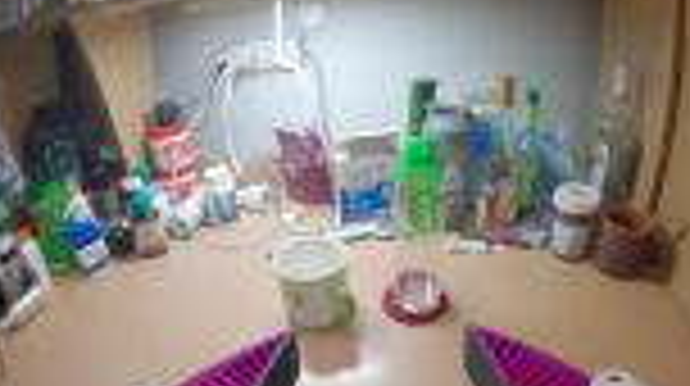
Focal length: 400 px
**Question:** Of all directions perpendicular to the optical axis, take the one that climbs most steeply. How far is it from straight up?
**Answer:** 26 deg

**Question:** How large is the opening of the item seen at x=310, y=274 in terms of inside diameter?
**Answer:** 89 mm

